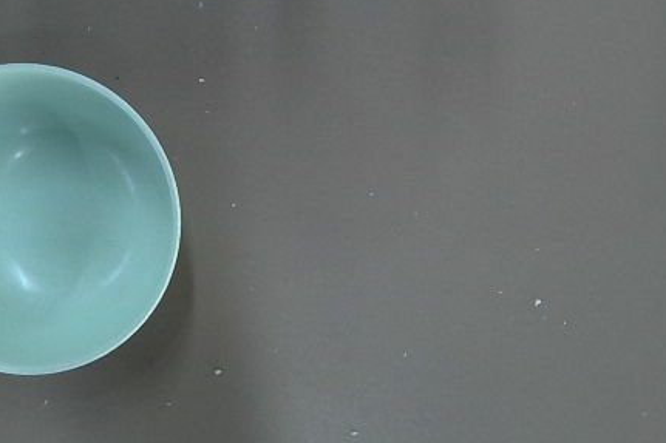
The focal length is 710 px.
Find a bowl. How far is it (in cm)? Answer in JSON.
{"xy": [30, 216], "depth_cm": 35.8}
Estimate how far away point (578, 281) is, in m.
0.36
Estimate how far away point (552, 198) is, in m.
0.36
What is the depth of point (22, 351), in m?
0.33
